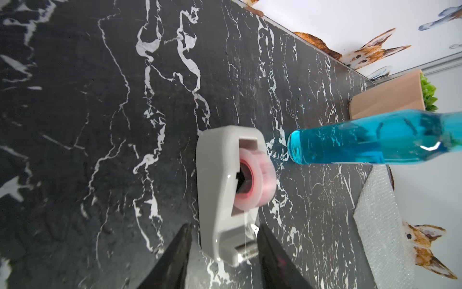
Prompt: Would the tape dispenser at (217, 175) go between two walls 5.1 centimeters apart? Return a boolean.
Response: False

